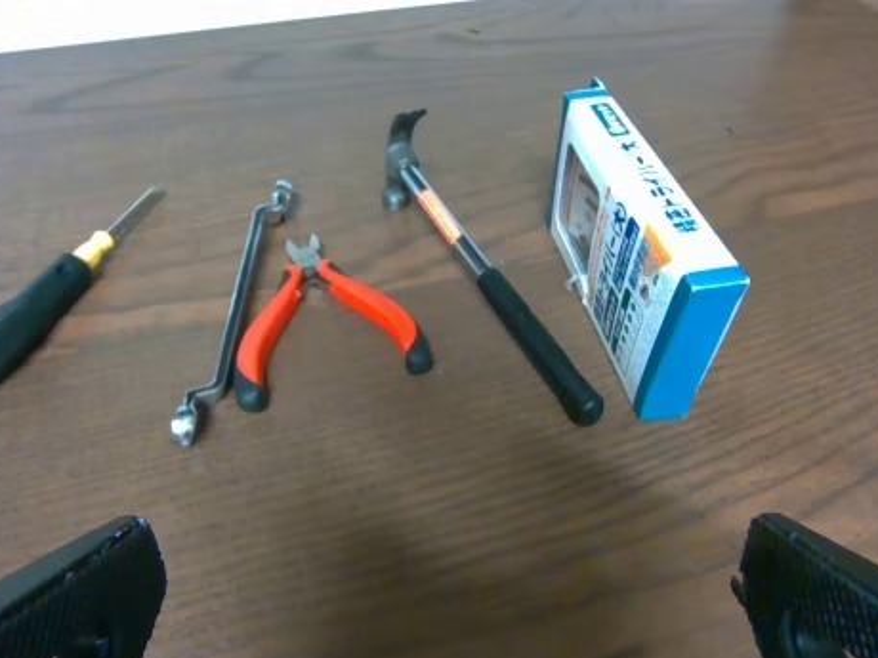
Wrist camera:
The distance from the gripper fingertips to the pliers is what?
19.8cm
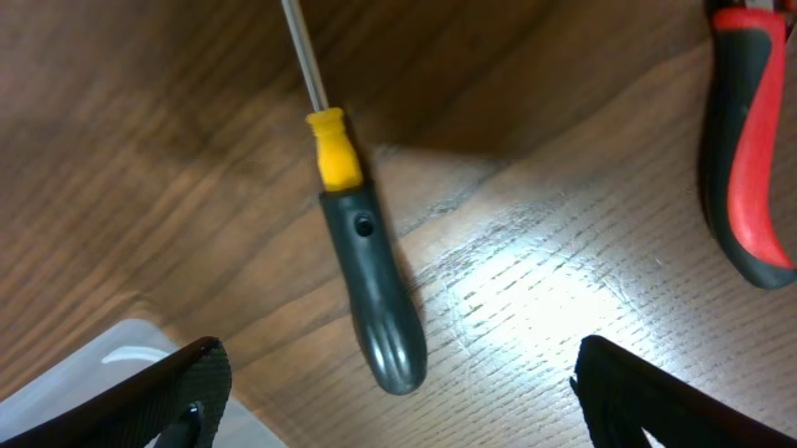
The distance from the gripper fingertips to the red-and-black handle is what?
12.0cm
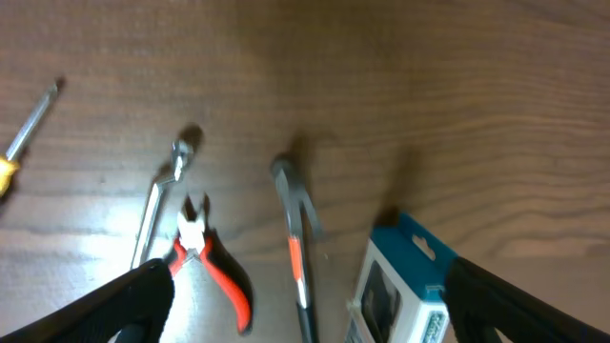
The distance from the gripper fingertips to the small box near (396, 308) is what?
11.7cm
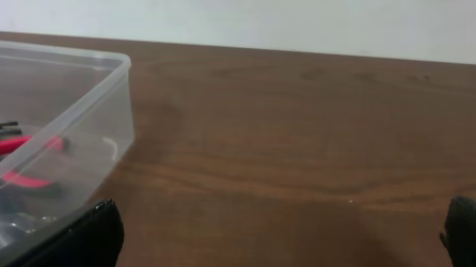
The distance from the gripper fingertips to the container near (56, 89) is what?
36.8cm
